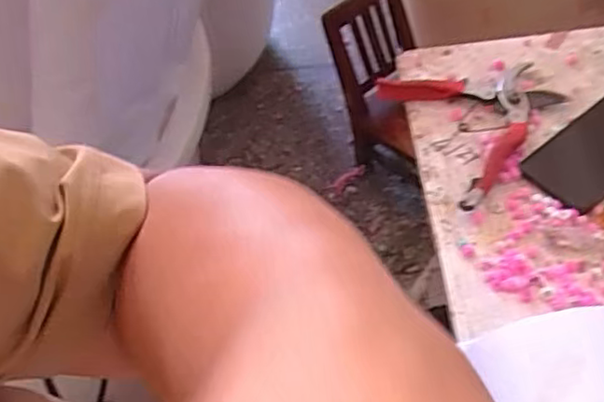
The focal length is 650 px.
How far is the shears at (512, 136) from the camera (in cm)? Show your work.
Opposite edges: (377, 80), (473, 209)
Physical size across the view ≈ 15.6 cm
Size in pixels = √((473 - 377)² + (209 - 80)²) = 161 px
Depth = focal length · physical size / size in pixels = 650 · 15.6 / 161 = 63.0 cm
